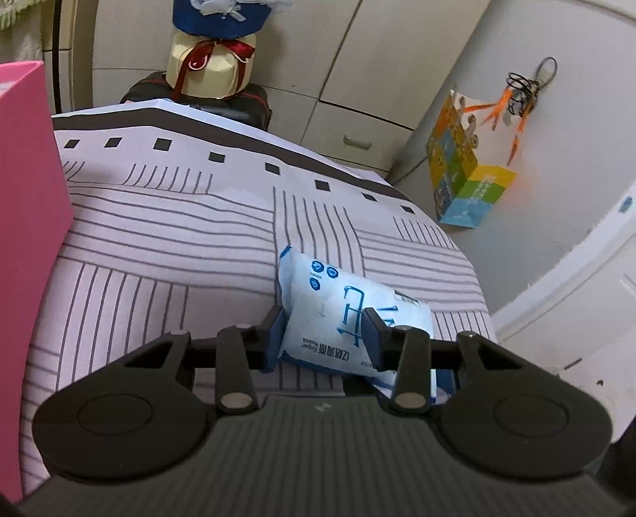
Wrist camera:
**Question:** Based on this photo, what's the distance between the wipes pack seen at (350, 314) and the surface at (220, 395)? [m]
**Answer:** Roughly 0.103 metres

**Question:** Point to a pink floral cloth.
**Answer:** Not in the image

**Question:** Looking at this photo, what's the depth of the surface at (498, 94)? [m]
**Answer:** Roughly 0.586 metres

